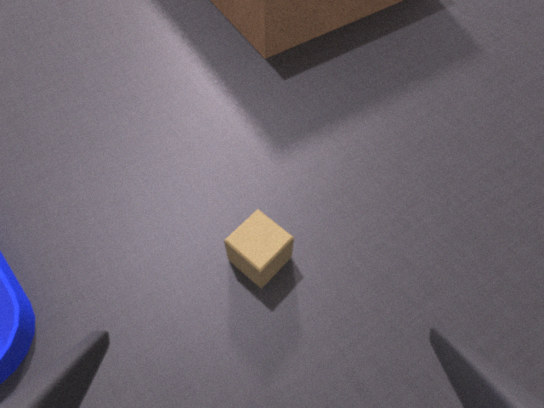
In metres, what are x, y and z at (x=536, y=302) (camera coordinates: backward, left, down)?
(-0.217, -0.141, 0.052)

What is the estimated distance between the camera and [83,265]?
0.745 ft

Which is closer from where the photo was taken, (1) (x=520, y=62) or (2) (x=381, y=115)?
(2) (x=381, y=115)

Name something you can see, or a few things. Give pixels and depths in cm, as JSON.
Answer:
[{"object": "cube", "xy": [259, 247], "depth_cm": 20.5}]

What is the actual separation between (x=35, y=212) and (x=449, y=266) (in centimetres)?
24.3

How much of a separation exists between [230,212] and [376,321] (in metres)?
0.102

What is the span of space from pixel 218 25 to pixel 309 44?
7.8 centimetres

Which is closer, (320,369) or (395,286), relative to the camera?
(320,369)

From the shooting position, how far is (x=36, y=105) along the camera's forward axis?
290 millimetres

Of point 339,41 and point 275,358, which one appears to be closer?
point 275,358

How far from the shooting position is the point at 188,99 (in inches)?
11.59

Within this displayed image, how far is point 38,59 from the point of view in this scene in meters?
0.315

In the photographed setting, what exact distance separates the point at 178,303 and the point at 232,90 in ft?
0.525

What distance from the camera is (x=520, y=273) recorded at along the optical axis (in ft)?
0.741

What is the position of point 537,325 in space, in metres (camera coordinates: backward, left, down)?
(-0.211, -0.137, 0.063)

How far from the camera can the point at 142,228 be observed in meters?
0.239

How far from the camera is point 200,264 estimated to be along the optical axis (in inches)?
8.96

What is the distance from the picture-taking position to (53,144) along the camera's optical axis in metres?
0.272
